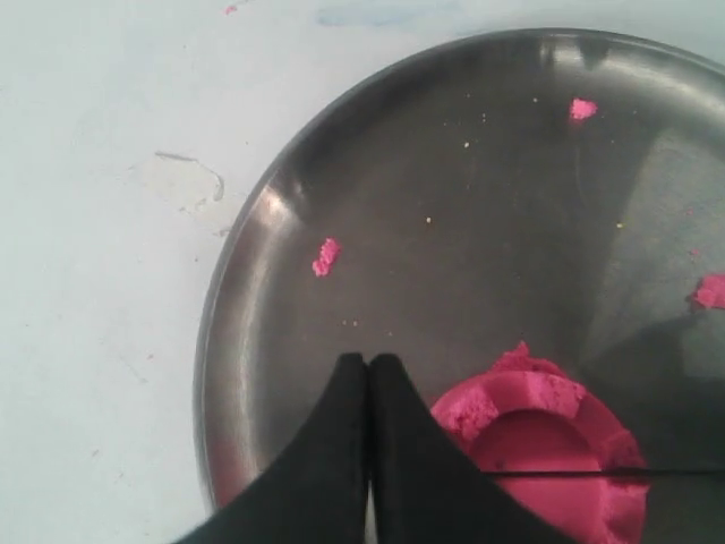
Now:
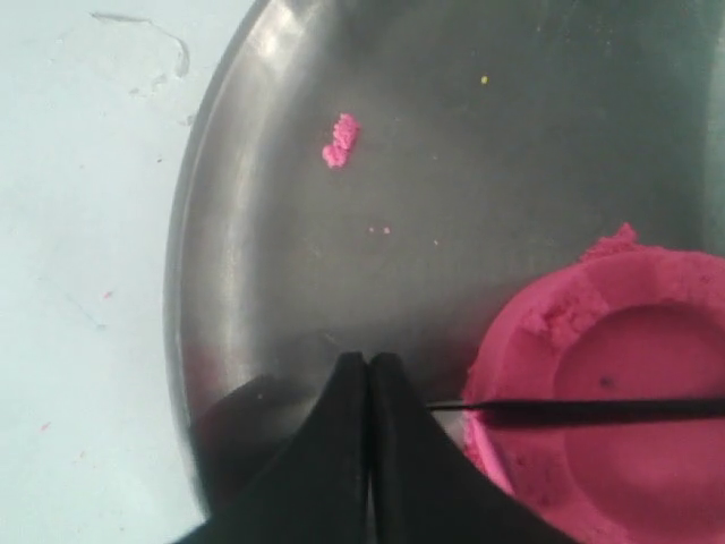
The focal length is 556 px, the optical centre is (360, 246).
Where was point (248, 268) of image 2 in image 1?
[257, 343]
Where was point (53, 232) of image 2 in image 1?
[115, 310]
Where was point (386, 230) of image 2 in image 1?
[355, 323]
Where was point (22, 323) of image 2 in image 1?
[85, 376]
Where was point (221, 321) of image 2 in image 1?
[235, 381]
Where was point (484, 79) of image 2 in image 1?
[428, 220]
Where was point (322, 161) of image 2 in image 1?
[311, 271]
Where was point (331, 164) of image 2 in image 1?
[318, 274]
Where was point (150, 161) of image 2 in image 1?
[189, 261]
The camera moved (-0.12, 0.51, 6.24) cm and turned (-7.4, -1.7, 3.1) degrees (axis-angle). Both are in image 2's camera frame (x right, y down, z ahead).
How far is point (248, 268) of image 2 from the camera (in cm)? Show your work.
Match in image 1: (257, 343)
Lens distortion: small
With the camera's turn undone = (257, 343) rotated by (7.4, 1.7, -3.1) degrees = (279, 275)
Disparity in x = 279 − 248 = 31 px
Pixels from centre = 279 − 360 = -81 px
Depth = (focal length × move right − pixels from centre × move ahead) / disparity = (556 × (-0.12) − (-81) × 6.24) / 31 = (-66.72 − (-505.44)) / 31 = 438.72 / 31 = 14.2 cm
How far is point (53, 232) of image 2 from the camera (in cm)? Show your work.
Match in image 1: (115, 310)
Lens distortion: small
With the camera's turn undone = (115, 310) rotated by (7.4, 1.7, -3.1) degrees = (138, 250)
Disparity in x = 138 − 53 = 85 px
Pixels from centre = 138 − 360 = -222 px
Depth = (focal length × move right − pixels from centre × move ahead) / disparity = (556 × (-0.12) − (-222) × 6.24) / 85 = (-66.72 − (-1385.28)) / 85 = 1318.56 / 85 = 15.5 cm
